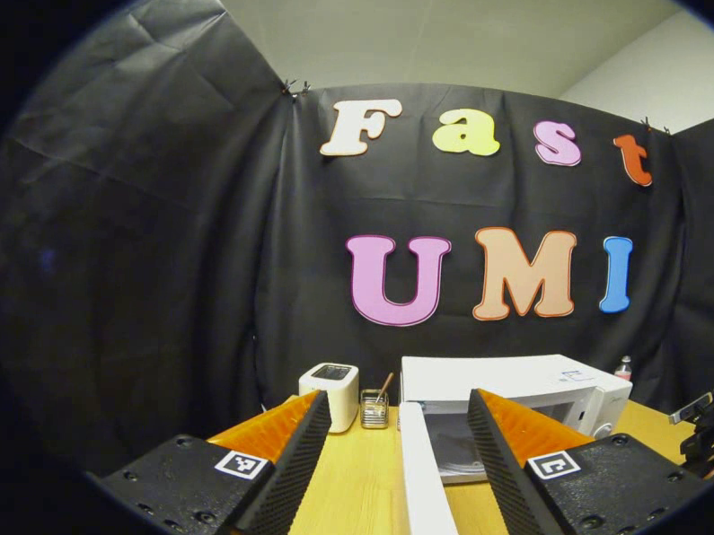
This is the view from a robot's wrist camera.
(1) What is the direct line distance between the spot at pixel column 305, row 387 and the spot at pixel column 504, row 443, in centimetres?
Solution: 58.9 centimetres.
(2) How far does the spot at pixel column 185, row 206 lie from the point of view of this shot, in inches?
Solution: 24.2 inches.
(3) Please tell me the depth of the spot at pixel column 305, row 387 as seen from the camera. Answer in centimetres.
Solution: 59.3 centimetres.
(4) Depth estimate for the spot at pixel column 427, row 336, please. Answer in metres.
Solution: 0.776 metres.
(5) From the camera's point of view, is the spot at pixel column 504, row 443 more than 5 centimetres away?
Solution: Yes.
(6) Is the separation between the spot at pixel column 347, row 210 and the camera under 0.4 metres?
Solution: No.
